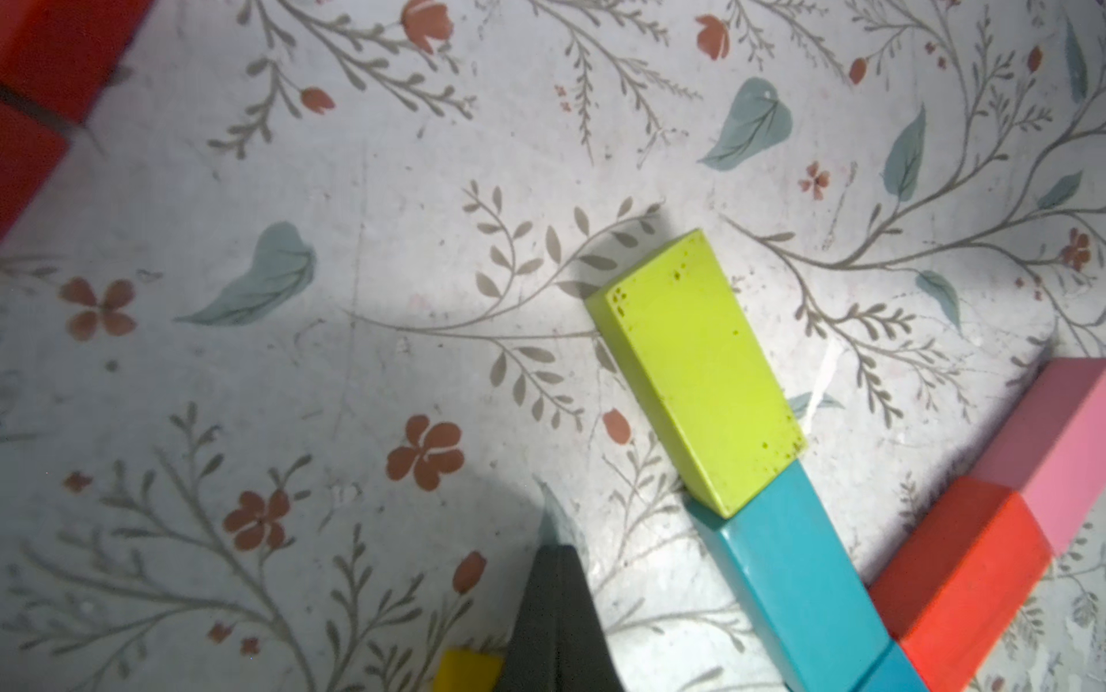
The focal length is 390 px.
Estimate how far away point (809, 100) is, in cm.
11.6
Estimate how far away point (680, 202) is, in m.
0.11
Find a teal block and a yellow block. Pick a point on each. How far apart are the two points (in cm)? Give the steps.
Teal block: at (777, 551), depth ~ 9.7 cm
Yellow block: at (670, 318), depth ~ 8.9 cm
Offset in the image plane ~ 6.2 cm
Depth offset = 9.7 - 8.9 = 0.8 cm
Distance = sqrt(offset in the image plane**2 + depth offset**2) = sqrt(6.2**2 + 0.8**2) = 6.3 cm
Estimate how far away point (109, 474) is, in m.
0.08
